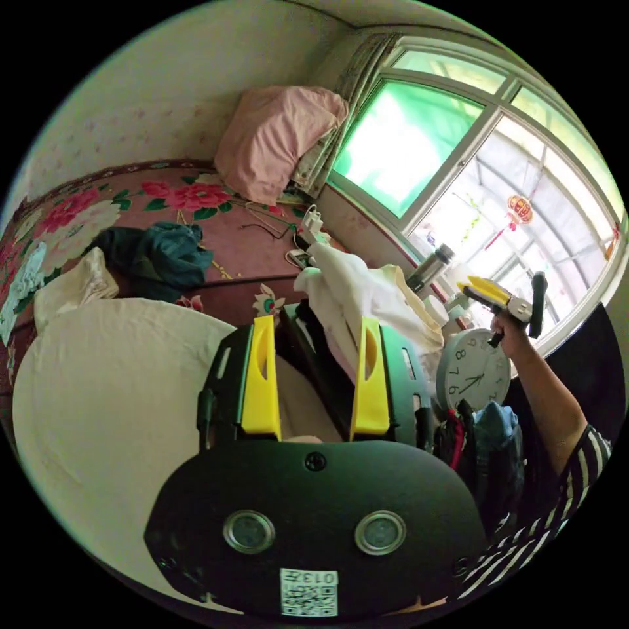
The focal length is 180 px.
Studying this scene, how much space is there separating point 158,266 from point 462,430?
0.81 meters

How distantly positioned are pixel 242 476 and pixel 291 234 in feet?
3.49

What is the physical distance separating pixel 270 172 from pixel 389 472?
136.9cm

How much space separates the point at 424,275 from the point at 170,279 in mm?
820

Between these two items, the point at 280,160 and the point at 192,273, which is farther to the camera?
the point at 280,160

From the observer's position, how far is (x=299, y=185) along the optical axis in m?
1.17

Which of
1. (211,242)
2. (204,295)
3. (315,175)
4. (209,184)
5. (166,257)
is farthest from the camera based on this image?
(315,175)

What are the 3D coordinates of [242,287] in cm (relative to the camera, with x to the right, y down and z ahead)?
(-24.2, -10.1, 56.0)

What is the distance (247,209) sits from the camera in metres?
0.91

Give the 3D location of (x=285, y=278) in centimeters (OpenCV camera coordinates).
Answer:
(-12.2, -15.7, 69.2)

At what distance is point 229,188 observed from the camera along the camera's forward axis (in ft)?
3.10

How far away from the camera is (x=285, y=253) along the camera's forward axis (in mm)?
813

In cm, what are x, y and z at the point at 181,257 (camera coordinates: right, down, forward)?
(-37.7, -17.3, 41.1)

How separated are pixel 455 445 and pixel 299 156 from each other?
156.4cm

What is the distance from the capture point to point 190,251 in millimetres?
445

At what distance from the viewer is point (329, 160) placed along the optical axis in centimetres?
109.4

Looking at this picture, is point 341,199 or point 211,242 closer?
point 211,242

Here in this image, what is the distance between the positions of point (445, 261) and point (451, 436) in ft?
1.78

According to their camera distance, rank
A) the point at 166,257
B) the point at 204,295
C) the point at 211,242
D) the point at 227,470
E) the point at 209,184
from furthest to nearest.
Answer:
the point at 209,184 → the point at 211,242 → the point at 204,295 → the point at 166,257 → the point at 227,470

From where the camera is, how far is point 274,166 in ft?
2.99

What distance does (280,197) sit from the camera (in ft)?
3.88

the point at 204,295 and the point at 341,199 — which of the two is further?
the point at 341,199

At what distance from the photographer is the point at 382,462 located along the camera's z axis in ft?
0.14
